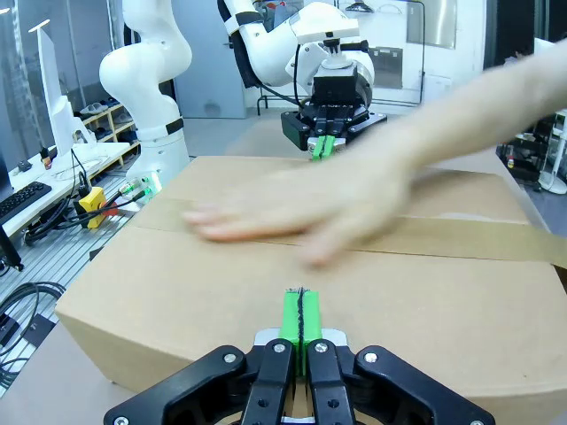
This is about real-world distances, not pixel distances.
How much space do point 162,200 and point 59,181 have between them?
2.664ft

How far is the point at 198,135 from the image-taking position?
135.68 inches

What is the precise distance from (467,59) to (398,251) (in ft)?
13.396

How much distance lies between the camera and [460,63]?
10.311 feet

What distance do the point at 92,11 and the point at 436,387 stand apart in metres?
3.722

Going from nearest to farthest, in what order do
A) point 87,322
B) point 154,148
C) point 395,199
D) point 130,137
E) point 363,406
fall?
point 363,406, point 87,322, point 395,199, point 154,148, point 130,137

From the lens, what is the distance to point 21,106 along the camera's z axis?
191.6 centimetres

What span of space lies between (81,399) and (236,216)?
0.729 feet

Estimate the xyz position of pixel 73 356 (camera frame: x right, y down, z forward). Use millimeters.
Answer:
(-213, 138, 253)

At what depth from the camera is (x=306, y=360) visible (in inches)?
4.14

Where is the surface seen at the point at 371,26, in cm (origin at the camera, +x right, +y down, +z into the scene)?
(103.3, -228.6, 321.6)

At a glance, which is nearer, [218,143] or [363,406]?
[363,406]

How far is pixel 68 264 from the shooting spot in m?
0.601

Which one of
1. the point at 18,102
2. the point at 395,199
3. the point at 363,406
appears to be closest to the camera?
the point at 363,406

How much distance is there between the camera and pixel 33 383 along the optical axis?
217 mm

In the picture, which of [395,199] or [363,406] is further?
[395,199]

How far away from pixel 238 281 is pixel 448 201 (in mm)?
189

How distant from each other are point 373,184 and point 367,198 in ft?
0.041

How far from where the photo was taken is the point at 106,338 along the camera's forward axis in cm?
16.8

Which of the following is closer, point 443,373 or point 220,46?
point 443,373

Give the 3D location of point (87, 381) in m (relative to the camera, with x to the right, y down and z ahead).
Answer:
(-0.183, 0.150, 0.231)

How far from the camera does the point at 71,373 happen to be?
0.776ft

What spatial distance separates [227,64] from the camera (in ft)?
11.514
